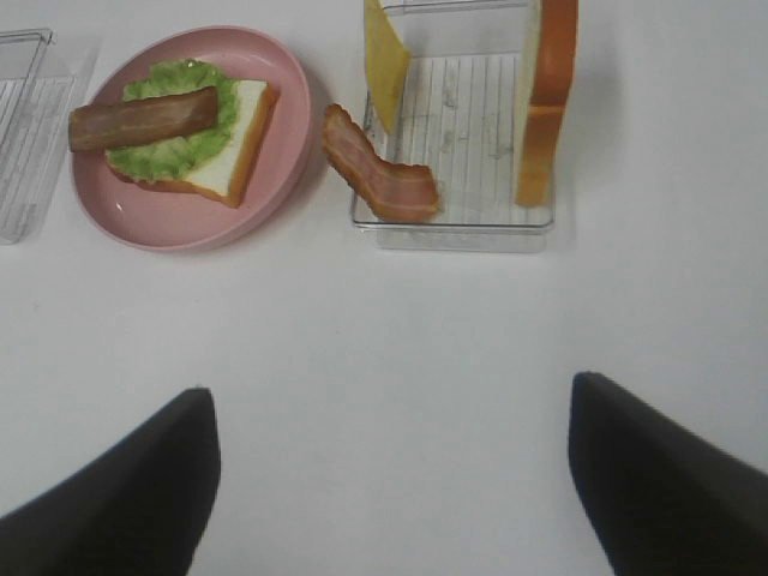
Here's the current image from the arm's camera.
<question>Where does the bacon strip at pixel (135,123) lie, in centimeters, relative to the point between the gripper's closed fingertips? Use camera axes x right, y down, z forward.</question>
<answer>(-20.2, -14.7, 37.0)</answer>
